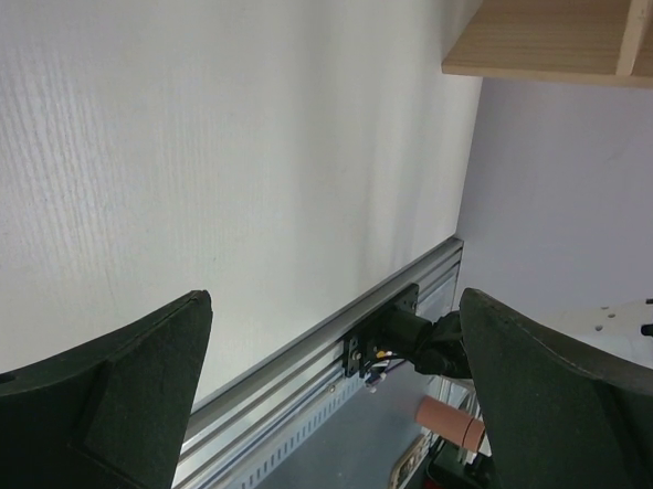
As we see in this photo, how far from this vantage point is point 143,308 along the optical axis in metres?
0.296

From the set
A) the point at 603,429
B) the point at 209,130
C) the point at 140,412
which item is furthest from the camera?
the point at 209,130

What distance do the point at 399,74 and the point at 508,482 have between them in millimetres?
458

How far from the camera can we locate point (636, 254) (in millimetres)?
692

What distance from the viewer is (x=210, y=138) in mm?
302

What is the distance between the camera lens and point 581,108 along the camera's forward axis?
672 mm

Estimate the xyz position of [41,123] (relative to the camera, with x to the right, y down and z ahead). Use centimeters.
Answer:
(-14.3, -6.1, 21.6)

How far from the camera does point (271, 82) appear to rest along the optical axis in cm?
33.4

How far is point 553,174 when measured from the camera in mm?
727

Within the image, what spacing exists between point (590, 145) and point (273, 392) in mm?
617

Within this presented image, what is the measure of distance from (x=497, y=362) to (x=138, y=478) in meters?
0.092

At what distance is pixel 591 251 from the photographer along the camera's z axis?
2.401 feet

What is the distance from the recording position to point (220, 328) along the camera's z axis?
36.6cm

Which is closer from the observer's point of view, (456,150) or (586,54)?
(586,54)

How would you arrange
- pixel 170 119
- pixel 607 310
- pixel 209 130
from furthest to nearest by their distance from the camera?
pixel 607 310, pixel 209 130, pixel 170 119

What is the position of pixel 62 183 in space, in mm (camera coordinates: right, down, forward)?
(-142, -33, 232)

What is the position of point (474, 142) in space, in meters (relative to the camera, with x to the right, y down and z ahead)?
(0.271, -0.186, 0.786)

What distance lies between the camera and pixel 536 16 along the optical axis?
1.826 feet

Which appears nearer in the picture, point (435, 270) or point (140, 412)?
point (140, 412)

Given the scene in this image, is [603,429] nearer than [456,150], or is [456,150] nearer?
[603,429]

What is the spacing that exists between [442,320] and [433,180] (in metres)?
0.213

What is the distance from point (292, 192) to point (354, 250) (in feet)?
0.493

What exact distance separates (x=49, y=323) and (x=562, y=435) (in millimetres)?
264
